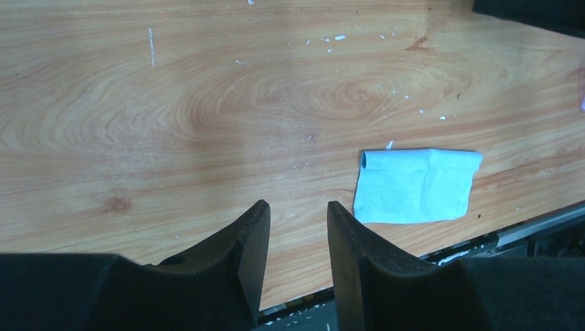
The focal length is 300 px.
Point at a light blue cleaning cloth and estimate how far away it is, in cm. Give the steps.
Pixel: (413, 189)
Endpoints: (418, 149), (418, 222)
Size in pixels = 222 - 149 = 73 px
Actual size ≈ 7.1 cm
Depth = focal length * actual size / size in pixels = 300 * 7.1 / 73 = 29.2 cm
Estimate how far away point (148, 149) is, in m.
0.196
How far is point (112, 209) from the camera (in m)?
0.196
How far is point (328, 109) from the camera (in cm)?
23.4
